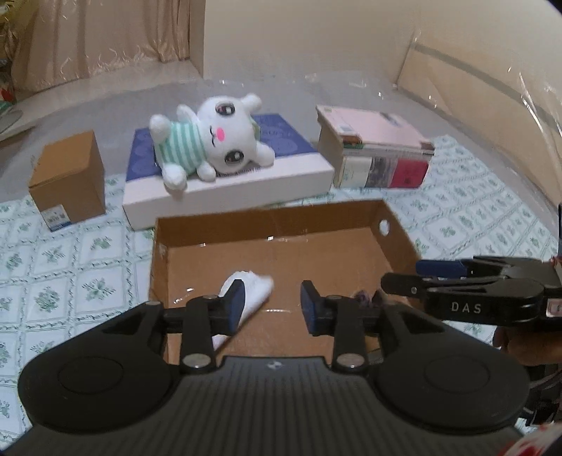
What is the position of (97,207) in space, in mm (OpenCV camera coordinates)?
(-305, -27, 379)

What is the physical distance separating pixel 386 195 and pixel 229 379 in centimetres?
52.2

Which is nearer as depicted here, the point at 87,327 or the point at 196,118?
the point at 87,327

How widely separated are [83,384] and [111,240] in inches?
15.01

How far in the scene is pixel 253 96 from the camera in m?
0.396

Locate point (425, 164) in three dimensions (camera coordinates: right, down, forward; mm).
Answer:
(335, -128, 502)

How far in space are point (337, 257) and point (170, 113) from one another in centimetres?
64.1

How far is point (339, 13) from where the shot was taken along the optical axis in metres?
0.983

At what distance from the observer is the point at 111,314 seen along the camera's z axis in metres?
0.274

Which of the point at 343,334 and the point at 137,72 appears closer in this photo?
the point at 343,334

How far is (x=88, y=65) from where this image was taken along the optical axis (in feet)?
3.893

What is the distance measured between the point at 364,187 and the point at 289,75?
909mm

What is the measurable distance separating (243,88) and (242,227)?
75.7 cm

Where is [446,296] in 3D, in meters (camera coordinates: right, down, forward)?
(0.118, 0.051, 0.146)

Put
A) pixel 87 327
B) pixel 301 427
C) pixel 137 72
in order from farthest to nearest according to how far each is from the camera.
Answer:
pixel 137 72 > pixel 87 327 > pixel 301 427

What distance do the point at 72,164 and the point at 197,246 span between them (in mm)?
260

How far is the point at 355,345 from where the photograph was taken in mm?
67

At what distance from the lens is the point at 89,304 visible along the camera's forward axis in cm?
27.5

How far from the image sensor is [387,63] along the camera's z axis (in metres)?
1.281

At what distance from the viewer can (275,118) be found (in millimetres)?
594

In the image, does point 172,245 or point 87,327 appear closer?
point 87,327

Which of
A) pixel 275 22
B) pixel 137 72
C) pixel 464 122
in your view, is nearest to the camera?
pixel 275 22

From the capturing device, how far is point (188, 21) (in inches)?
48.78
